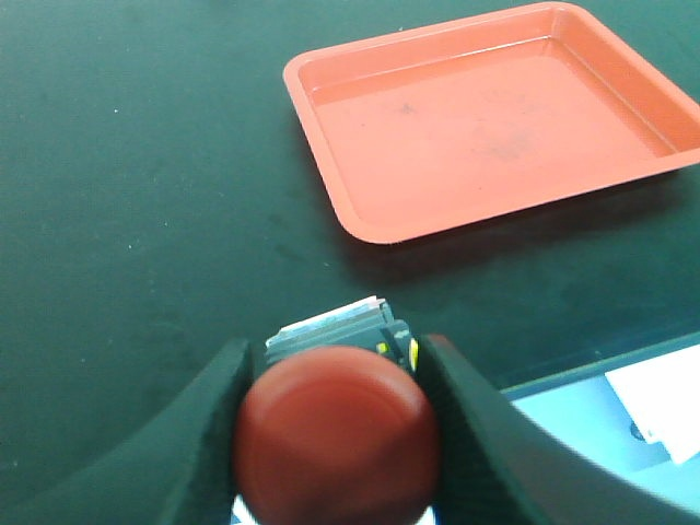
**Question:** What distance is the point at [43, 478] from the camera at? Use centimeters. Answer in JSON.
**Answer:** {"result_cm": 33.5}

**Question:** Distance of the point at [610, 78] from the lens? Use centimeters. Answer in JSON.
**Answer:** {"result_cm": 53.8}

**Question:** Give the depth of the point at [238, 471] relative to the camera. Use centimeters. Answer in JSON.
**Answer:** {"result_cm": 9.5}

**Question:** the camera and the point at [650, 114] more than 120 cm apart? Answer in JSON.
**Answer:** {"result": false}

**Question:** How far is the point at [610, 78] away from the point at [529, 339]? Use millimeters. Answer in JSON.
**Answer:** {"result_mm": 311}

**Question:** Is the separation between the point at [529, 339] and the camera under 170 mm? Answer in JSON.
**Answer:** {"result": false}

